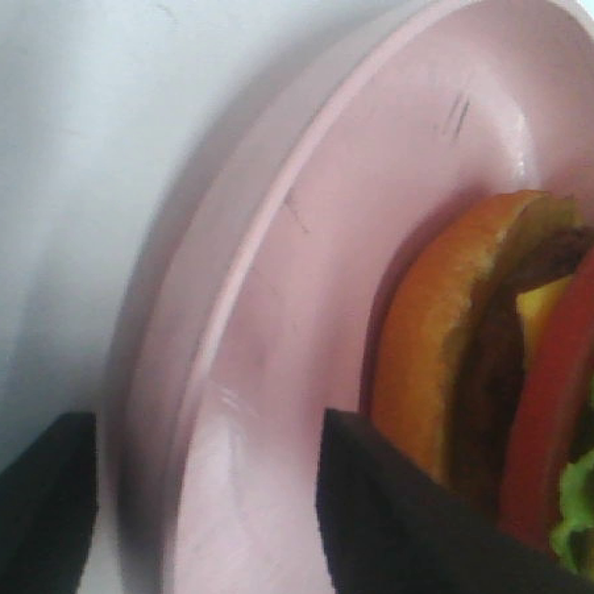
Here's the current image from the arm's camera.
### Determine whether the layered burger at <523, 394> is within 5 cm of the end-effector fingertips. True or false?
False.

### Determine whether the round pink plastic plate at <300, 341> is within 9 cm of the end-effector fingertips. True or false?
True.

